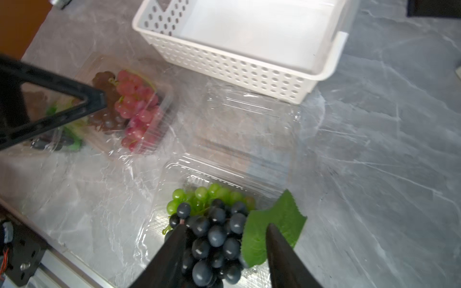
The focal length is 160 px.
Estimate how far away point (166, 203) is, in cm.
27.0
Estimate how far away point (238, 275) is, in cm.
16.7
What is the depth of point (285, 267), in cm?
6.6
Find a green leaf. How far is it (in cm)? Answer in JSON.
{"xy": [284, 215], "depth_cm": 15.3}
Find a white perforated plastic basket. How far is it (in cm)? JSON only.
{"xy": [269, 46], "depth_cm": 29.5}
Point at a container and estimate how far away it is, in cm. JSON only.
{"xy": [124, 136], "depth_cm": 26.9}
